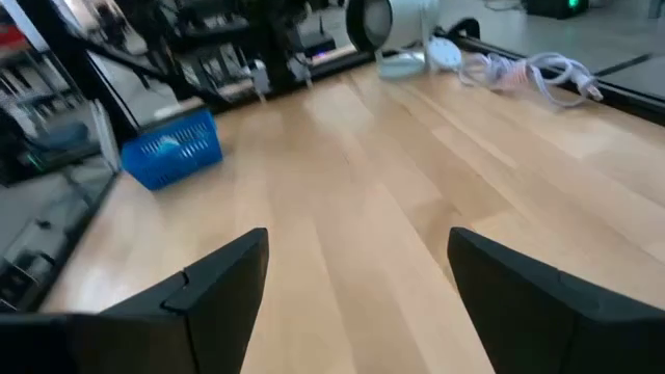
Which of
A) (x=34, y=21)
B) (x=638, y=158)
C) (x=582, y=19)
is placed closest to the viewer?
(x=638, y=158)

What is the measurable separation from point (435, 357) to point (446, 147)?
0.884 ft

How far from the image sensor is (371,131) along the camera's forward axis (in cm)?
51.2

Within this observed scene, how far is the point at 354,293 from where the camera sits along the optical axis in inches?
11.47

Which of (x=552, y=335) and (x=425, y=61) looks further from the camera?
(x=425, y=61)

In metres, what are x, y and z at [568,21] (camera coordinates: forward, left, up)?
(2.925, -2.079, 1.431)

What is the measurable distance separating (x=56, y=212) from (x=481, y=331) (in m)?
0.693

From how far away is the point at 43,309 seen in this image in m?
0.382

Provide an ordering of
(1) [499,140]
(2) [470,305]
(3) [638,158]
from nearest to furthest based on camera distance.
(2) [470,305]
(3) [638,158]
(1) [499,140]

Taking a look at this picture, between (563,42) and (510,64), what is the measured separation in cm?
282.6

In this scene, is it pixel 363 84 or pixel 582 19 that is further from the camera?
pixel 582 19

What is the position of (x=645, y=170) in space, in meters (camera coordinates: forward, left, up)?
(0.315, -0.296, 0.013)

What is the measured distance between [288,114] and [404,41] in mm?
251

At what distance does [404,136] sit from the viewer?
476mm

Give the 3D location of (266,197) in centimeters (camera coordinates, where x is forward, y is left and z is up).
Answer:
(44.4, 8.5, -1.7)

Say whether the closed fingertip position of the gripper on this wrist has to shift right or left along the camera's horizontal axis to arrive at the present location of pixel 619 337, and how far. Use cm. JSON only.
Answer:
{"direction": "right", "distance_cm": 3.3}

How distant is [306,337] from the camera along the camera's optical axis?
270 millimetres

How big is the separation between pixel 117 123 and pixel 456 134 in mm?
665

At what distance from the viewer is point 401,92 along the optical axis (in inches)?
23.34

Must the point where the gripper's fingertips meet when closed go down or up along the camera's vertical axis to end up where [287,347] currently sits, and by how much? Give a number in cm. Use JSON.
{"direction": "down", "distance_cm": 11.1}

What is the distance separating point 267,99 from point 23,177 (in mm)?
555

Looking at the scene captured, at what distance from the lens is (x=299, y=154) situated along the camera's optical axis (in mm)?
514

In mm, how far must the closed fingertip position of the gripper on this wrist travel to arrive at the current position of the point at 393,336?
176

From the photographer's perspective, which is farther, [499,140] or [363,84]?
[363,84]

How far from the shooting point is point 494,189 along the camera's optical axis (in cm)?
34.8

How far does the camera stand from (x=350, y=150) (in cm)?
48.3

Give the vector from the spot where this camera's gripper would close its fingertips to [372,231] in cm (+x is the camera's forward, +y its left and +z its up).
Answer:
(23.6, -3.2, -2.9)
